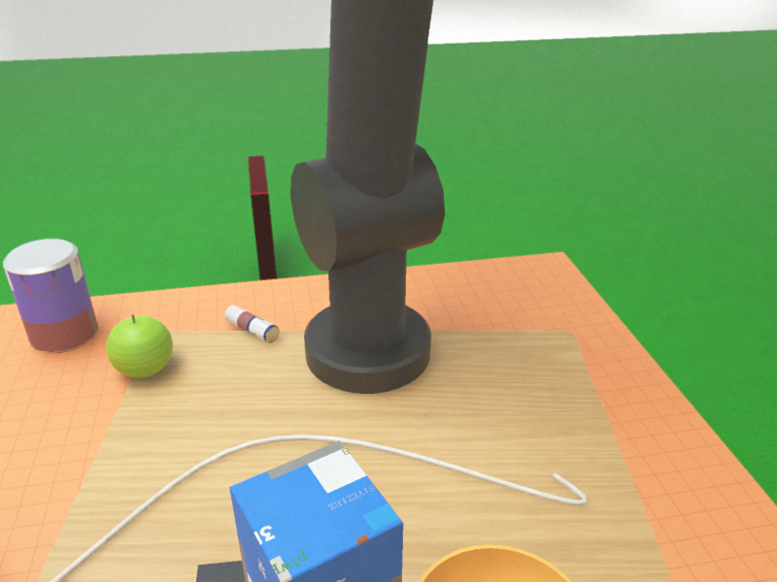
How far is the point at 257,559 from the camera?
0.365 metres

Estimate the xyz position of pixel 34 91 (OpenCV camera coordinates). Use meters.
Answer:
(-2.014, -1.136, 3.936)

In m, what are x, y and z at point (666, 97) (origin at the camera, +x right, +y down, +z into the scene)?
(1.570, -1.093, 3.904)

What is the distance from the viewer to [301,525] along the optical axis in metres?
0.356

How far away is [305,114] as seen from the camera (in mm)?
3611

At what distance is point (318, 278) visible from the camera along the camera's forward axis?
0.914 m

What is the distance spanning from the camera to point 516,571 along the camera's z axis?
0.509m

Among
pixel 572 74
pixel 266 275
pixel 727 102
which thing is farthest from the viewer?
pixel 572 74

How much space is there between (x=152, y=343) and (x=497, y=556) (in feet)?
1.331

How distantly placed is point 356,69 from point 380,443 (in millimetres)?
340

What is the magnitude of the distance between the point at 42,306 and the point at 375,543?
539 millimetres

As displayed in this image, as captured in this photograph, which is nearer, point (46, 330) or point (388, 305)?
point (388, 305)

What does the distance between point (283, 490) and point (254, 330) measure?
1.411ft

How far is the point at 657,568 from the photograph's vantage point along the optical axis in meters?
0.545

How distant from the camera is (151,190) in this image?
2.794 m

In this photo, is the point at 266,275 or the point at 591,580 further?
the point at 266,275

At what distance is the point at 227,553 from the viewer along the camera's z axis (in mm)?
555
